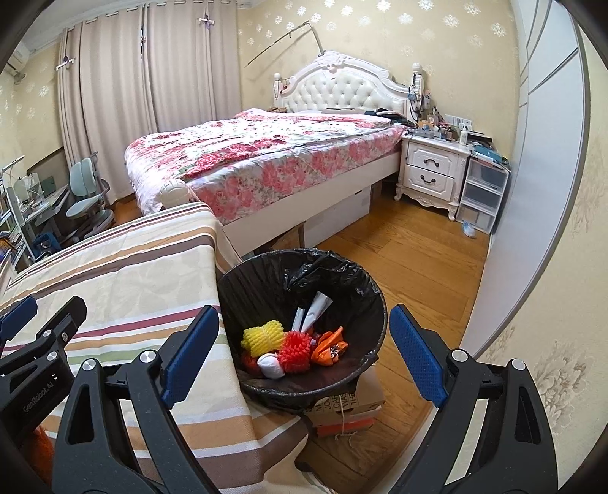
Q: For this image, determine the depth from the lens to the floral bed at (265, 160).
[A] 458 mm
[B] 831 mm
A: [B] 831 mm
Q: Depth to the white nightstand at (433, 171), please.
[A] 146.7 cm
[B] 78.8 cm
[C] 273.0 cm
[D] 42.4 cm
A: [A] 146.7 cm
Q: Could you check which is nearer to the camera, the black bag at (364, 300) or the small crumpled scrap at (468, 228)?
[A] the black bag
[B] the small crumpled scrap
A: [A] the black bag
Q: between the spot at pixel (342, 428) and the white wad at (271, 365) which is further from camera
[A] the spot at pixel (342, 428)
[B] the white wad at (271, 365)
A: [A] the spot at pixel (342, 428)
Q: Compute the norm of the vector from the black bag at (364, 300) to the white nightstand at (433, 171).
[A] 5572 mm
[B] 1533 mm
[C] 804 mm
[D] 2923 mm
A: [B] 1533 mm
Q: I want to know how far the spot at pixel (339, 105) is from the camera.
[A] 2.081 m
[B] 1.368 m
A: [A] 2.081 m
